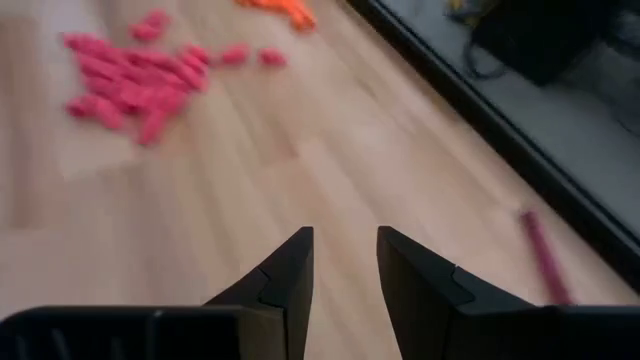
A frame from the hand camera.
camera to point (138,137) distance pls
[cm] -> About 20.4 cm.
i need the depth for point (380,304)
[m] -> About 0.174 m.
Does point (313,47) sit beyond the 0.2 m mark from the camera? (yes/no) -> Yes.
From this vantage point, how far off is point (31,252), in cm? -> About 15.7 cm.
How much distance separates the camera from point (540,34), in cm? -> About 188.0 cm.
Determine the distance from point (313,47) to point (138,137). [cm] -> About 17.8 cm.
